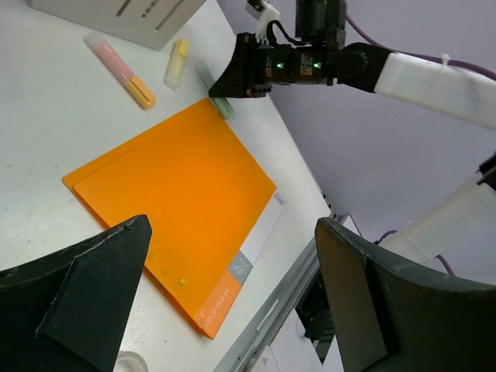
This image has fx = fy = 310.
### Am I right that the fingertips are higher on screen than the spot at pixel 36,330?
Yes.

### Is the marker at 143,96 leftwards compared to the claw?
Yes.

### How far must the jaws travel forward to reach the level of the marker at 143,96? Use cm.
29 centimeters or so.

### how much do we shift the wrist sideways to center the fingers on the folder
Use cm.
That's 8 centimeters left.

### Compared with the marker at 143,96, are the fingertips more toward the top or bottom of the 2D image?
The fingertips are nearer the bottom of the 2D image than the marker at 143,96.

